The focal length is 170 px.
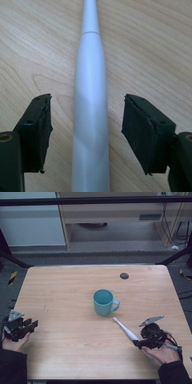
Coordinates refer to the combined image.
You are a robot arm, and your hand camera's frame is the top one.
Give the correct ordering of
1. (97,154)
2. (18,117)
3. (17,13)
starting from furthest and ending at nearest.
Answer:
(17,13) > (18,117) > (97,154)

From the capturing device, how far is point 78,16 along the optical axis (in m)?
0.158

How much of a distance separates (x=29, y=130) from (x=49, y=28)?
0.116 meters

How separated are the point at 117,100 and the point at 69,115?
4.0 cm

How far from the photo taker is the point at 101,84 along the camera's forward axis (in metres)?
0.125

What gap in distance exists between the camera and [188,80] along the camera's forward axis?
14.9cm

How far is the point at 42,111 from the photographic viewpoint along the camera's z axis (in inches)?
3.22

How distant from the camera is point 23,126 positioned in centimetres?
6.8

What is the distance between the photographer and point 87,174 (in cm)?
10.9

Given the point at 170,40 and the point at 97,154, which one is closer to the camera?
the point at 97,154

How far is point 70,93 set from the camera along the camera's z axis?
0.142 metres

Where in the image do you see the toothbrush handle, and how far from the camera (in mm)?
(91, 120), 117 mm

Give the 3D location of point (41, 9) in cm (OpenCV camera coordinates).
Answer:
(-5.2, -8.2, 15.8)

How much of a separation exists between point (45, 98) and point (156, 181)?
10.0 cm

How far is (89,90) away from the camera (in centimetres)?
12.2

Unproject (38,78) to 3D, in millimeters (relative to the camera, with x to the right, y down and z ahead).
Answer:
(-50, -15, 144)

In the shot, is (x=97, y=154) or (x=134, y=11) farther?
(x=134, y=11)

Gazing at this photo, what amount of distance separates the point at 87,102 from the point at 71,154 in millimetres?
44
